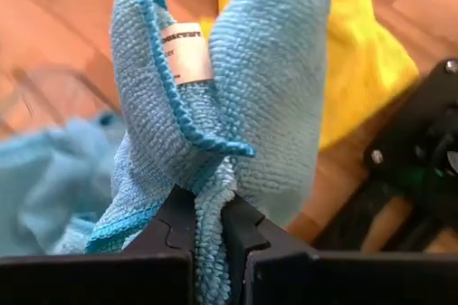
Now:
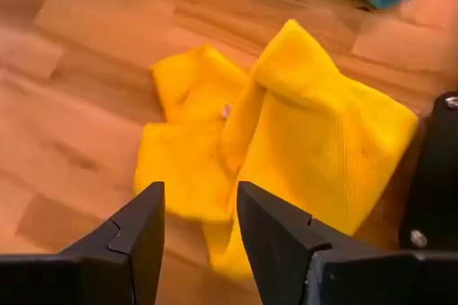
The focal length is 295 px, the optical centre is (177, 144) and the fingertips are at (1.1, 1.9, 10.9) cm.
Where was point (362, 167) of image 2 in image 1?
[359, 96]
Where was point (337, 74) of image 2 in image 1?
[370, 17]
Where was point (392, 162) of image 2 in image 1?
[383, 99]
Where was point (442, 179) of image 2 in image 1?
[412, 121]
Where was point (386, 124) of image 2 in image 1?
[391, 68]
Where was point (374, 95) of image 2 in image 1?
[391, 42]
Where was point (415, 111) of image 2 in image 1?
[417, 66]
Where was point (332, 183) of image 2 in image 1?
[334, 101]
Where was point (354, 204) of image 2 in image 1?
[341, 122]
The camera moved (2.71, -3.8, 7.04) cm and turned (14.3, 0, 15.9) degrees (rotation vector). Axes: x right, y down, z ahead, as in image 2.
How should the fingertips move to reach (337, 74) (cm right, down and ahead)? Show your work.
Match in image 1: (370, 17)
Lens distortion: small, but the parallax is too slight for a reliable depth
Depth by eye ≈ 21.0 cm
Right of the camera = (x − centre x) × depth ÷ focal length = (337 − 177) × 21.0 ÷ 295 = 11.4 cm
Down from the camera = (y − centre y) × depth ÷ focal length = (74 − 144) × 21.0 ÷ 295 = -5.0 cm
From the fingertips = (right, down, depth) − fingertips = (11.4, -5.0, 21.0) − (1.1, 1.9, 10.9) = (10.3, -6.9, 10.1) cm
Is that point where the fingertips would close? no
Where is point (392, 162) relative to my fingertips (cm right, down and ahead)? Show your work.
Match in image 1: (383, 99)
Lens distortion: small
Without the rotation = (383, 99) rotated by (-14.3, 0, -15.9) degrees = (367, 119)
Shift in y = 119 − 162 = -43 px
Pixels from centre = 119 − 144 = -25 px
Depth = (focal length × move down − pixels from centre × move ahead) ÷ shift = (295 × (-3.8) − (-25) × 7.04) ÷ (-43) = (-1121 − (-176)) ÷ (-43) = -945 ÷ (-43) = 22.0 cm
Right of the camera ≈ 16.2 cm
Down from the camera ≈ 1.4 cm
From the fingertips = (right, down, depth) − fingertips = (16.2, 1.4, 22.0) − (1.1, 1.9, 10.9) = (15.1, -0.5, 11.1) cm
Is that point where the fingertips would close? no
